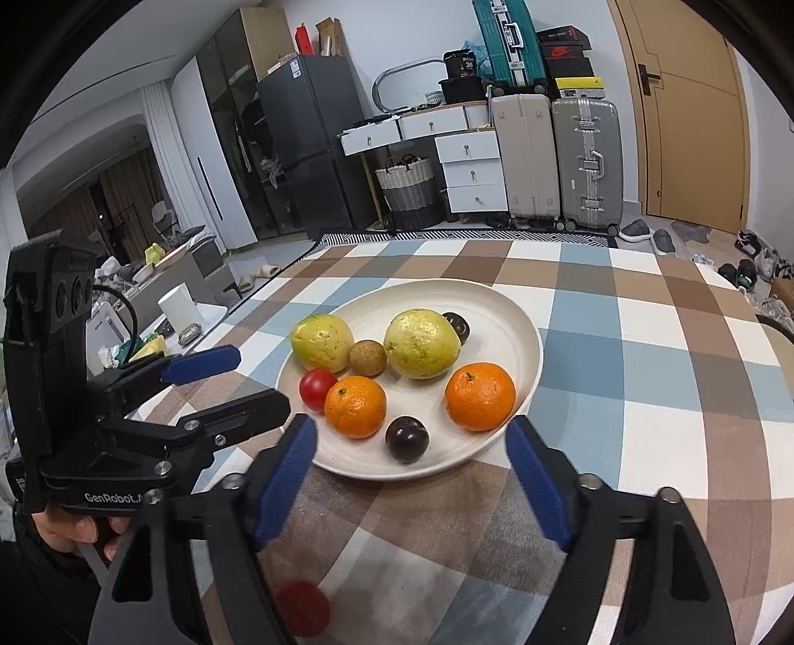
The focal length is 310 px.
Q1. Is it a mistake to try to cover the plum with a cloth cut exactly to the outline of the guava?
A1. no

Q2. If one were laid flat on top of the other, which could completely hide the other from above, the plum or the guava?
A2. the guava

